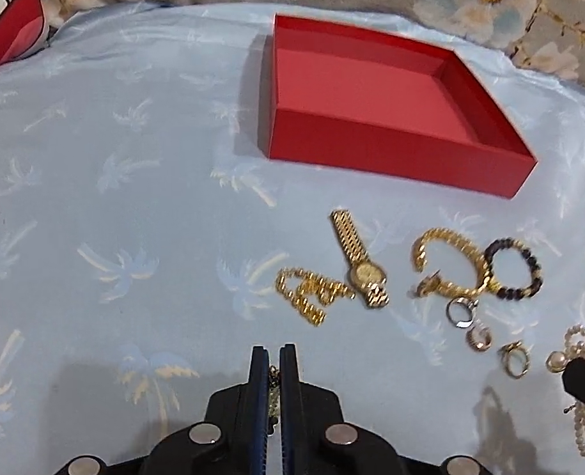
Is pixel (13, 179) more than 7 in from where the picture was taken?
yes
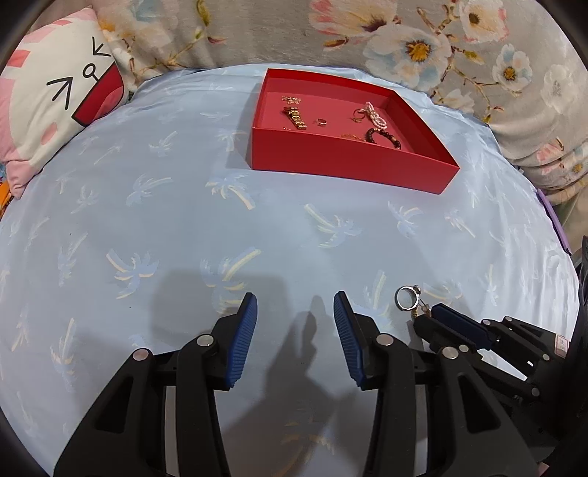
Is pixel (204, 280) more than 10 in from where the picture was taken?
no
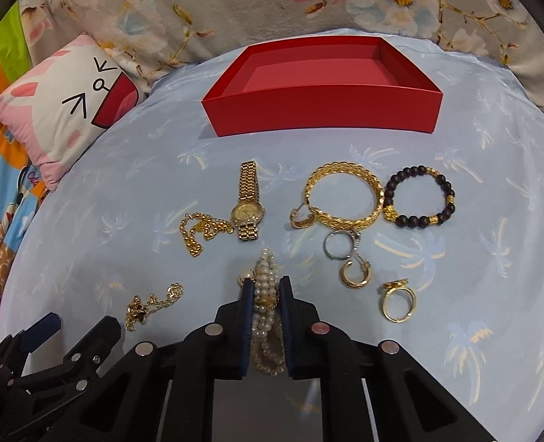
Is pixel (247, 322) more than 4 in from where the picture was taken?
no
